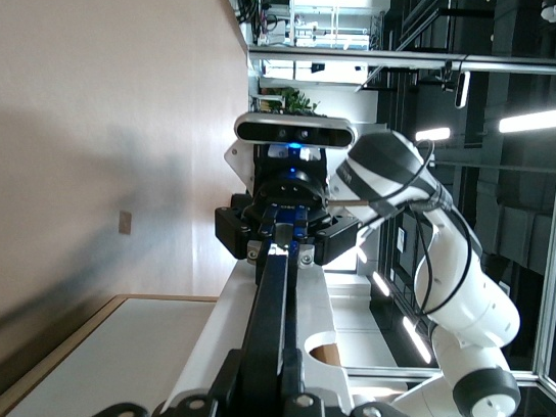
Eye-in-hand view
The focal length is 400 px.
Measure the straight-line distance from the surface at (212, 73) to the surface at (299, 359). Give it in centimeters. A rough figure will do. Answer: 76 cm
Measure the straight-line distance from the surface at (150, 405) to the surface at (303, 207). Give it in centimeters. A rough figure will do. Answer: 18 cm
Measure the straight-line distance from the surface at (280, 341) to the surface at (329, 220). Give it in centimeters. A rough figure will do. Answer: 21 cm
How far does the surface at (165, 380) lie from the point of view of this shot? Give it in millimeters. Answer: 245 mm
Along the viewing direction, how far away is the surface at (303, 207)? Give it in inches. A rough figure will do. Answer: 13 in
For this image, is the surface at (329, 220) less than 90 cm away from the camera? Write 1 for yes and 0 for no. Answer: 1
